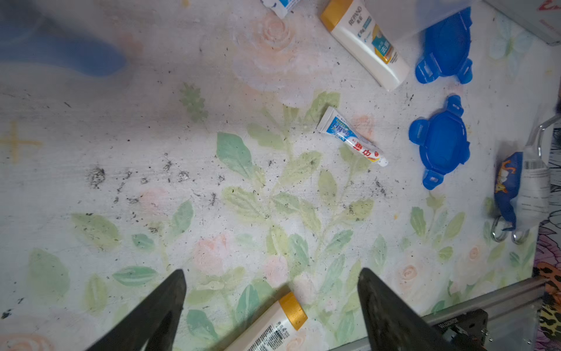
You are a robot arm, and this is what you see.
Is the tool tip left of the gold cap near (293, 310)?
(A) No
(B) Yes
(B)

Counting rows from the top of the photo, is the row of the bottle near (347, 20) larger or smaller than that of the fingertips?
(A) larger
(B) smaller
(B)

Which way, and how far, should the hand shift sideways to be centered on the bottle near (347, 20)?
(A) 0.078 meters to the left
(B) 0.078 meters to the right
(B)

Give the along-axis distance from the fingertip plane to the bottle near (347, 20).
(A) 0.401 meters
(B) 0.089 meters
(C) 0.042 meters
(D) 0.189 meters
(D)

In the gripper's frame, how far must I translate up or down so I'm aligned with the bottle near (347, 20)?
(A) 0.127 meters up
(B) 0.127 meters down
(A)

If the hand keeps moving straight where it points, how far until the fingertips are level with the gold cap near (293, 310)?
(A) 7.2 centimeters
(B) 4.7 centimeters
(A)

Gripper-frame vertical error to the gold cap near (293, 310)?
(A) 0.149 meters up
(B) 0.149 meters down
(B)

